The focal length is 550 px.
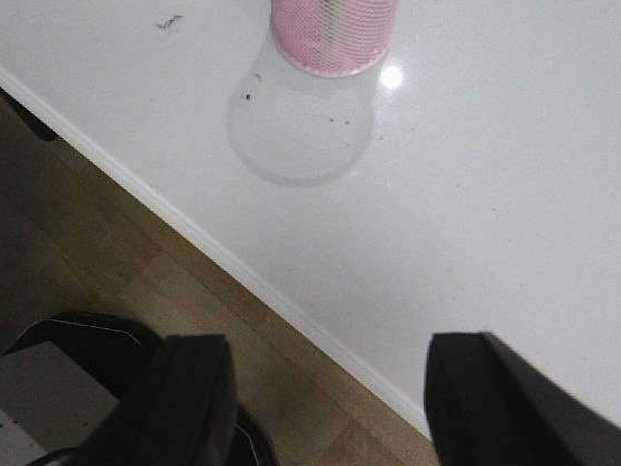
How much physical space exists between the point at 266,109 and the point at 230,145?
33mm

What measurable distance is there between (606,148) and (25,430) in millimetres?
659

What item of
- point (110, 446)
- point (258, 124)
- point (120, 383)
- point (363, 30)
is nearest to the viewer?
point (110, 446)

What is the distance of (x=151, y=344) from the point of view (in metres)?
1.066

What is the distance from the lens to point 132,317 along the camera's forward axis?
1090 mm

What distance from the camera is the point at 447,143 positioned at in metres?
0.345

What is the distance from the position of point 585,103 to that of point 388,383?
0.717ft

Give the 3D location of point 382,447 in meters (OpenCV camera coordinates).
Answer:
(0.133, 0.395, 1.024)

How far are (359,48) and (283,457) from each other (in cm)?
86.6

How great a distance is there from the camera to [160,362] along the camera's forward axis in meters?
0.102

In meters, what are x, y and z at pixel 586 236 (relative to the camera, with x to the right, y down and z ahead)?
(0.165, 0.002, 0.329)

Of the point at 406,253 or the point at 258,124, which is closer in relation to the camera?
the point at 406,253

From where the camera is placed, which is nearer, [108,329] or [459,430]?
[459,430]

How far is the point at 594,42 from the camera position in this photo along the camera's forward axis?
14.44 inches

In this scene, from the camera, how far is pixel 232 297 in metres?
1.099

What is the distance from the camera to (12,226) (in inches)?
44.99

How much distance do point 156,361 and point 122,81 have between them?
0.294 metres

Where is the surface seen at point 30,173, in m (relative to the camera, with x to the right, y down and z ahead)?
(-0.587, -0.126, 1.174)

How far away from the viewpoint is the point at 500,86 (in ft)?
1.169

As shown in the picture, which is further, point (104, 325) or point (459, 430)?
point (104, 325)

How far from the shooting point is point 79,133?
0.344 m

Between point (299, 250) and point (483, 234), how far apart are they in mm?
110

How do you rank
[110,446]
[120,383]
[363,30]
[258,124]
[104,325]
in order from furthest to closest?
1. [104,325]
2. [120,383]
3. [258,124]
4. [363,30]
5. [110,446]
